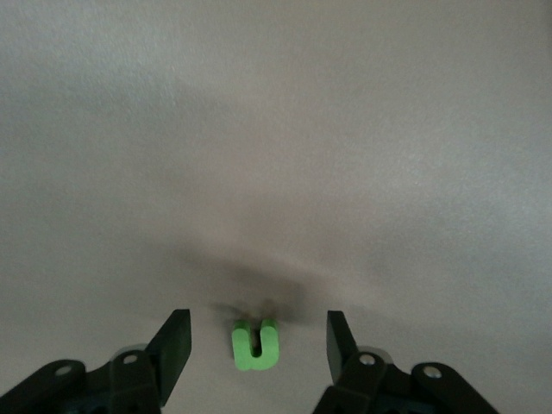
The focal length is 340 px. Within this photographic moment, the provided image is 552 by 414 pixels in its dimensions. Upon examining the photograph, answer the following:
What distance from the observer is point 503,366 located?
0.572 feet

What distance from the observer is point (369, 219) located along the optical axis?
162mm

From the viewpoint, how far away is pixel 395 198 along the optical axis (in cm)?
16.0

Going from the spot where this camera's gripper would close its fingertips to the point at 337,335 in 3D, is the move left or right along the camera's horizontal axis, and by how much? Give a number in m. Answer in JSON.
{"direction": "right", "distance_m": 0.034}

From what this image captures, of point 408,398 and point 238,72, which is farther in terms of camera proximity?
point 238,72

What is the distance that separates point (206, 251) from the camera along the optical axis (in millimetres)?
166

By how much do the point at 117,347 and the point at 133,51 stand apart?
0.149 m

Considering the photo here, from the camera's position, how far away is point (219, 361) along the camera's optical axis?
17.7cm

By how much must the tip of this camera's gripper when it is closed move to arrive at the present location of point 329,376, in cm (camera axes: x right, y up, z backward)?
(3.7, -2.6, -1.4)

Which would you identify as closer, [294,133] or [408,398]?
[408,398]

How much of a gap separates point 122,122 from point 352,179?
11.2 centimetres

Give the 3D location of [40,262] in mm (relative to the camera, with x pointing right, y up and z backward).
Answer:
(-121, -27, -169)

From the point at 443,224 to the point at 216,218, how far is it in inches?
4.34

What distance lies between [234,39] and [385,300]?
0.144m

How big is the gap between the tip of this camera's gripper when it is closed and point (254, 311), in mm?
13

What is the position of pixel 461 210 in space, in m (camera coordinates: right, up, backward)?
(0.088, 0.000, -0.160)

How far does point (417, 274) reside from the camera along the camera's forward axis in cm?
16.6

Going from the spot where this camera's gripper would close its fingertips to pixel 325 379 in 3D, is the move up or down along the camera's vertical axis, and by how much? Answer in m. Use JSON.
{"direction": "down", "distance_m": 0.028}

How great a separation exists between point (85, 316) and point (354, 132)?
165mm

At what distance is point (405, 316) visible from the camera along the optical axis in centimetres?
17.1

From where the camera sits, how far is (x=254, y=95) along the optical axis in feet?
0.500

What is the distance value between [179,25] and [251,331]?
0.151 metres

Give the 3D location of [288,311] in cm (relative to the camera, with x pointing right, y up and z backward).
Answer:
(0.5, -5.2, -17.1)

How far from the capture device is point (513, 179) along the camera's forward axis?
0.157m
